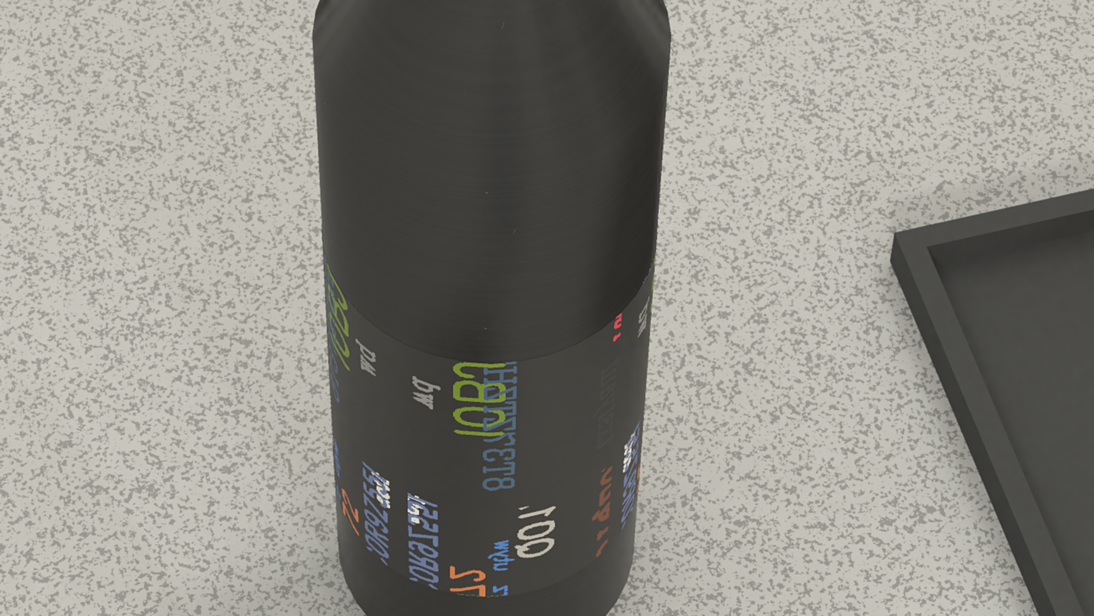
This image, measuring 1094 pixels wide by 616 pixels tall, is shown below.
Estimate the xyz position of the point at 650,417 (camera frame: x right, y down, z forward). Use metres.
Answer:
(0.031, 0.033, 1.114)

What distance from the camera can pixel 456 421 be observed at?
37.77 inches

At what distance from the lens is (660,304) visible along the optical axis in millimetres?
1139

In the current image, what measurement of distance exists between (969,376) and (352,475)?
0.670 ft

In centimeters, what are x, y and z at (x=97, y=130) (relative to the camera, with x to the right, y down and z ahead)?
(-14.4, -5.7, 117.4)

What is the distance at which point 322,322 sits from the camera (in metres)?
1.132

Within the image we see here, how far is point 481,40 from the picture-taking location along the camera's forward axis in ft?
2.813

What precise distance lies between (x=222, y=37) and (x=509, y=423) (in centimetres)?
28.3

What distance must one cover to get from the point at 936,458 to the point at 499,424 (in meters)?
0.197

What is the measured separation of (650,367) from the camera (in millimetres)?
1125

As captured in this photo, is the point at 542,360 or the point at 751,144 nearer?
the point at 542,360

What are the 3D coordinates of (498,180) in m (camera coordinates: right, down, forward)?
(-0.011, -0.030, 0.874)

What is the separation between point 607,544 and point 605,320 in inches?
4.57

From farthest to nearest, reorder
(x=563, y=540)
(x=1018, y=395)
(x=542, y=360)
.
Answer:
(x=1018, y=395)
(x=563, y=540)
(x=542, y=360)

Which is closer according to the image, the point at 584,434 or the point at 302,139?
the point at 584,434

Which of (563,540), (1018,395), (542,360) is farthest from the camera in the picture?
(1018,395)

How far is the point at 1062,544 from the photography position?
1087 mm

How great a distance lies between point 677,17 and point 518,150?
344 mm

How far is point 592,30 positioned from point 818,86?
0.332 meters

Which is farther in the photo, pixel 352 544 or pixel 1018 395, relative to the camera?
pixel 1018 395

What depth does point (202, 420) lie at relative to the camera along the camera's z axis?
111.0 cm

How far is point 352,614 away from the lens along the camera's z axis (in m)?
1.072

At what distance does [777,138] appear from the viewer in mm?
1178
